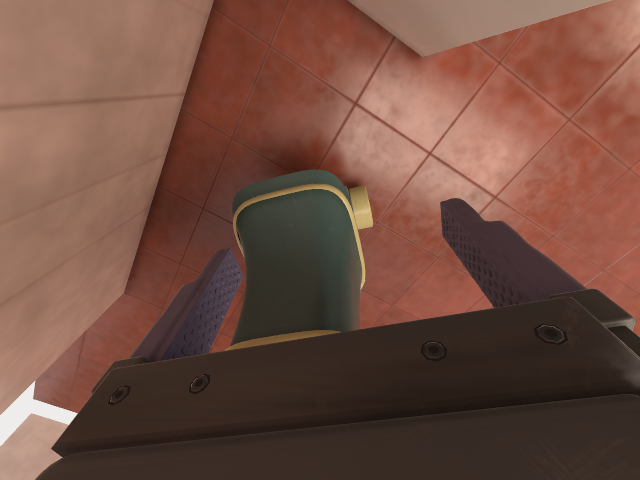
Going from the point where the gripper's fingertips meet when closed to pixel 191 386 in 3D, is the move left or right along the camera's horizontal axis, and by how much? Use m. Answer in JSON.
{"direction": "left", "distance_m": 0.036}

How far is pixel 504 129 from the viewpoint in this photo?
91.3 centimetres

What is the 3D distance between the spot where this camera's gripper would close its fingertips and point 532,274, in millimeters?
89

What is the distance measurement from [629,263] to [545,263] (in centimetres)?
156.0

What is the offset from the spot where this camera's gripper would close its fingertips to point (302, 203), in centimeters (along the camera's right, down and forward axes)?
(-5.4, -9.8, 60.2)

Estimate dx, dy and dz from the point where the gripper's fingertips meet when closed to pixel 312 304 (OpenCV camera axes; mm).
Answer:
(-23, 133, 439)

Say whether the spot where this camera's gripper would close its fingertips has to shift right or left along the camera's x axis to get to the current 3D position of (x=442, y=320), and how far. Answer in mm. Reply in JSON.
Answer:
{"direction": "right", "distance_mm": 19}

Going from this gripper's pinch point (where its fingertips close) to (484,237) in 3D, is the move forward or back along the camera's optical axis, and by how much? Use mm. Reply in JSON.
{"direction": "back", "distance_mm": 48}

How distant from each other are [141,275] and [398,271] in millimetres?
1125

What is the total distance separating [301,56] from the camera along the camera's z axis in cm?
84.3

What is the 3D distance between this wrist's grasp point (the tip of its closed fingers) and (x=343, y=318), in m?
0.445

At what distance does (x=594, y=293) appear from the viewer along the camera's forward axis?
0.070m

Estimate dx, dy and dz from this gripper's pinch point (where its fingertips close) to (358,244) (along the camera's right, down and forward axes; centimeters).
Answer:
(10.4, 1.2, 66.8)

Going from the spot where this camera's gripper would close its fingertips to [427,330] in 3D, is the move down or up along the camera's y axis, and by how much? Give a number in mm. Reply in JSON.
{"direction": "down", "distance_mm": 18}

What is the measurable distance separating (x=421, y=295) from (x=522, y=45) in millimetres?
918

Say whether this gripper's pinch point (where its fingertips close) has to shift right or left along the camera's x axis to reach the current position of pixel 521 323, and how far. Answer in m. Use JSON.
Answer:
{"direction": "right", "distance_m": 0.032}

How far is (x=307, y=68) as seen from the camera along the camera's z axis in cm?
85.7

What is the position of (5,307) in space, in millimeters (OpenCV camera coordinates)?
(-686, 147, 622)

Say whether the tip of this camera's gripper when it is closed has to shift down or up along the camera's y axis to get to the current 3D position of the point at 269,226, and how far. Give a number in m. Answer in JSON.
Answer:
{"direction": "up", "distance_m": 0.037}

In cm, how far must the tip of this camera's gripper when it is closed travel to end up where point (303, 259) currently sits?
54.8
